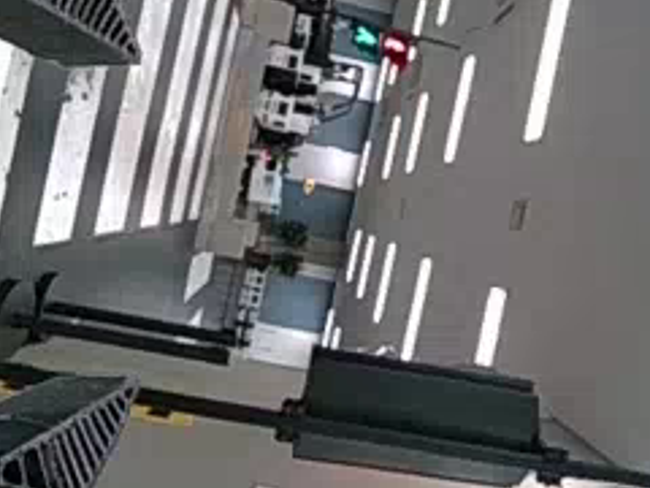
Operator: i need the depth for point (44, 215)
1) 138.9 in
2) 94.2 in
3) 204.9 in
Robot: 2) 94.2 in
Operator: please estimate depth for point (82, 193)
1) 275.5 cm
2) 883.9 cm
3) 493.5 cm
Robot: 1) 275.5 cm
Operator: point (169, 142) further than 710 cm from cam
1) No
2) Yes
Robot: 1) No
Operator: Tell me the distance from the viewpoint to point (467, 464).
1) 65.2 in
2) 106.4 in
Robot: 1) 65.2 in
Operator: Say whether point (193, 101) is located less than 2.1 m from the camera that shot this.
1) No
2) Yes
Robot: 1) No
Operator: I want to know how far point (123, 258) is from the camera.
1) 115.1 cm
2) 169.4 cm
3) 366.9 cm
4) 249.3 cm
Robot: 3) 366.9 cm
